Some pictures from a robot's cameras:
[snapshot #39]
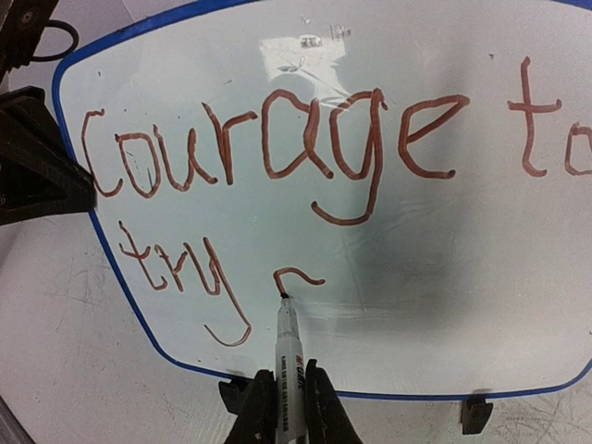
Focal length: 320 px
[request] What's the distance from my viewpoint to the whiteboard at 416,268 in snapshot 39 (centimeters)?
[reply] 11.9 centimetres
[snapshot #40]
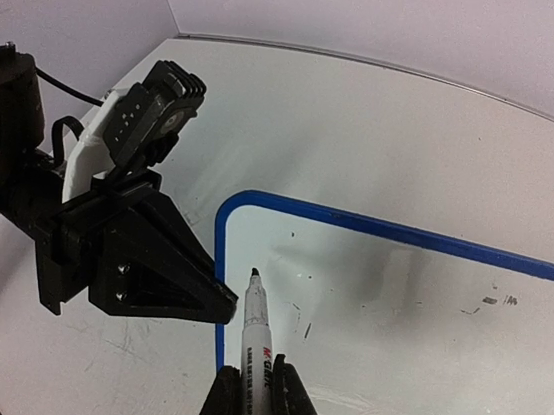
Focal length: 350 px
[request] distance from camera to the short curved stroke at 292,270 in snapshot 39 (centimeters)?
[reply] 13.5 centimetres
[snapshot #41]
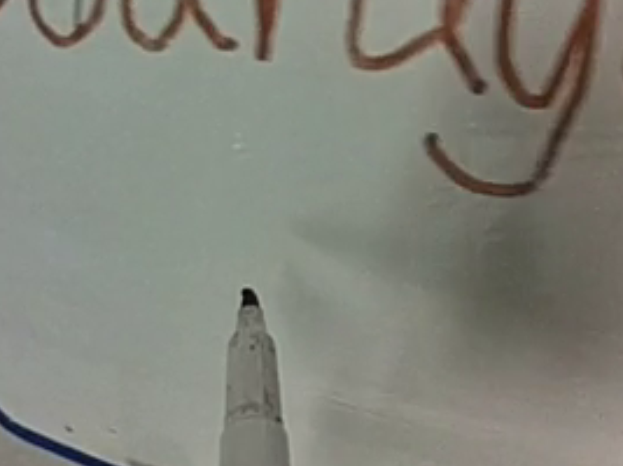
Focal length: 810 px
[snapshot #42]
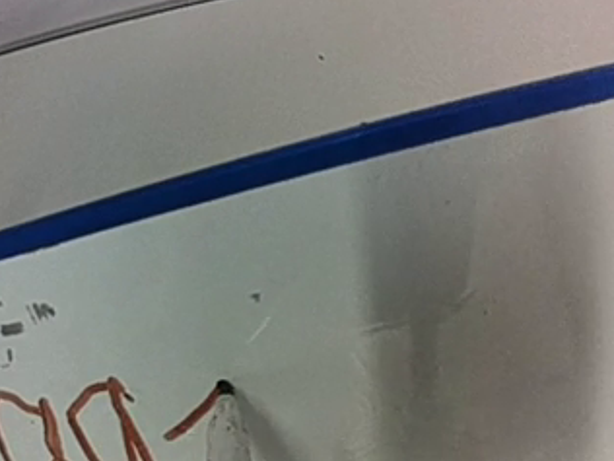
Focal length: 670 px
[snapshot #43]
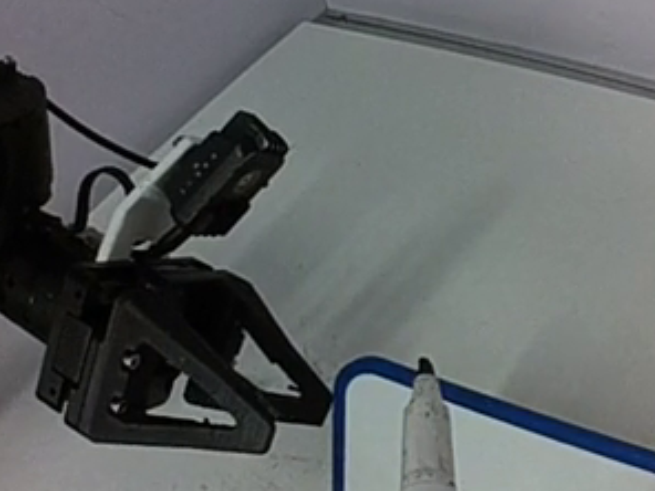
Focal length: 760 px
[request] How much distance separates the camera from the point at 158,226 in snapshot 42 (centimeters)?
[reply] 12.6 centimetres
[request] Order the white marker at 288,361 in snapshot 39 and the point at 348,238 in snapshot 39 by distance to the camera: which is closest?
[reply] The white marker at 288,361 in snapshot 39
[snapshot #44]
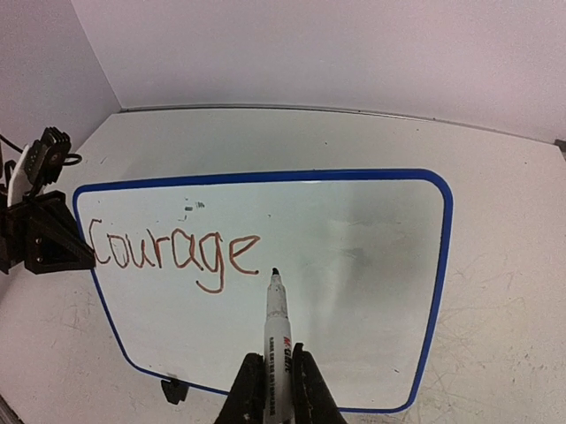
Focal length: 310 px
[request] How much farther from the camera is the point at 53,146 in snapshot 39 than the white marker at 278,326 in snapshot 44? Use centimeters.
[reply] 3.2 centimetres
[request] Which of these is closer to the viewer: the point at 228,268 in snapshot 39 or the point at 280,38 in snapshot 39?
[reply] The point at 280,38 in snapshot 39
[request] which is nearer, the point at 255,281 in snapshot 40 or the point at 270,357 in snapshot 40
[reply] The point at 270,357 in snapshot 40
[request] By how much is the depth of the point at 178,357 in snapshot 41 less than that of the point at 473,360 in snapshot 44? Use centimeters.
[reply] 5.6 centimetres
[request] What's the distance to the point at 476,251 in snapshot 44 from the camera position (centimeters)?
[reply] 33.0 centimetres
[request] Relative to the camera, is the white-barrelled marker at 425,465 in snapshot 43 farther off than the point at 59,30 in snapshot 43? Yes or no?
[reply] No
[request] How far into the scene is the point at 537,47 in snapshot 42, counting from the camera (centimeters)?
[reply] 41.3 centimetres
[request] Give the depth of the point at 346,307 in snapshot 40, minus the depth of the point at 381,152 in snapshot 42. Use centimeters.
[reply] 3.2 centimetres
